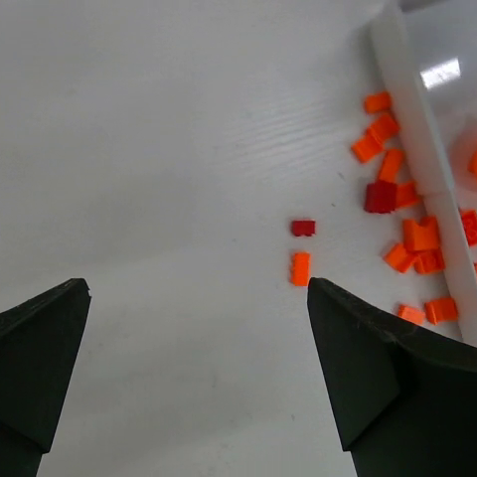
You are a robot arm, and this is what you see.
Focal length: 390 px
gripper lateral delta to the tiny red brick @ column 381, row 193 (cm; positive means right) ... 12.3
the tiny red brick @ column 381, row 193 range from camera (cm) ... 26.6
